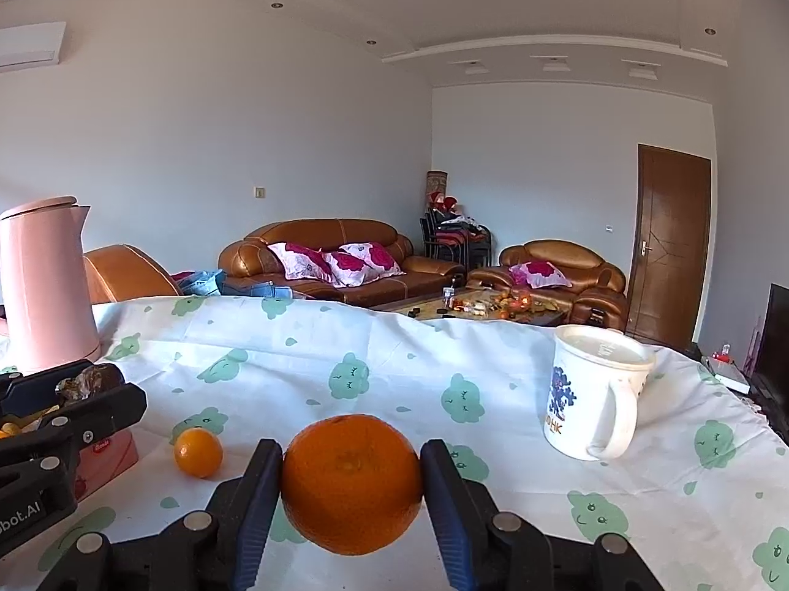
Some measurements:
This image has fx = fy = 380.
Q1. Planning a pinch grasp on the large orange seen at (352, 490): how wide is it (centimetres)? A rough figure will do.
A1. It's about 4 cm across.

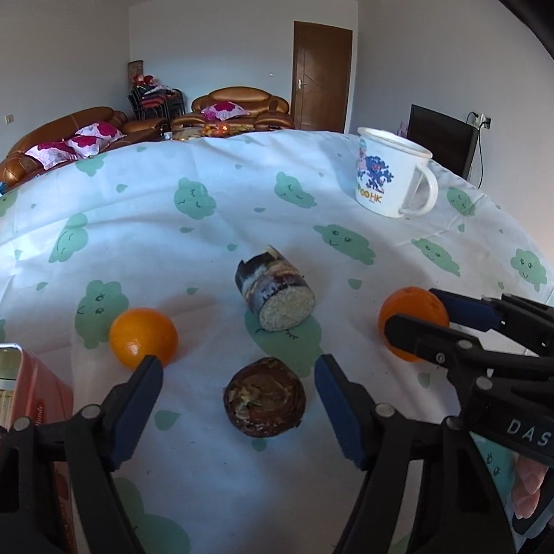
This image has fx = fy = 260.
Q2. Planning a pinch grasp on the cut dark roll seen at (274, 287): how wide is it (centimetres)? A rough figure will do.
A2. It's about 4 cm across.

